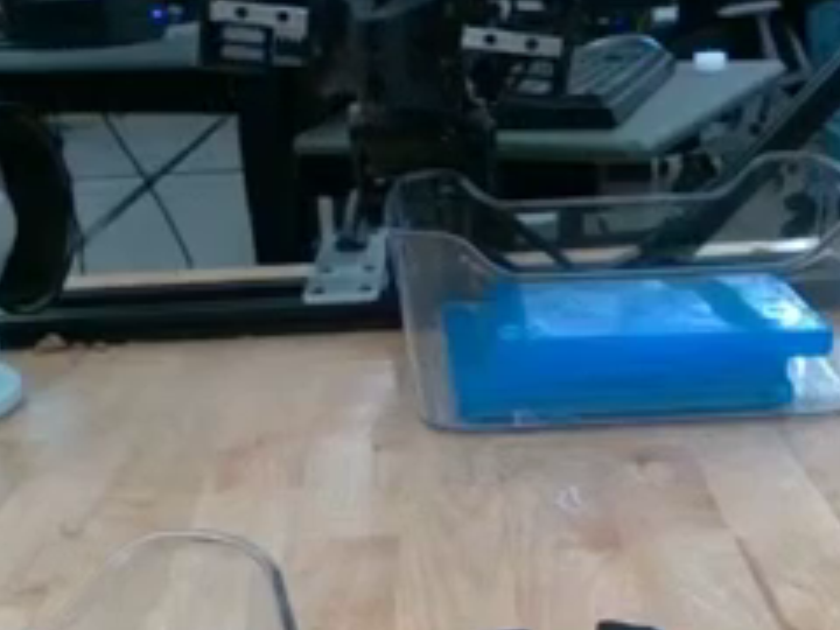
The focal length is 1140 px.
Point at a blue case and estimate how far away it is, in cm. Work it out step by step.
Location: (617, 344)
Endpoints: (450, 353), (831, 338)
Apparent span = sqrt((831 - 450)^2 + (353 - 338)^2) = 381 px
Real span: about 20.1 cm
Depth = focal length * real span / apparent span = 1140 * 20.1 / 381 = 60.1 cm
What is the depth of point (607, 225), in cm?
66.7
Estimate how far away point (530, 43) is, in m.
0.56
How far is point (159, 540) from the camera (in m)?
0.51
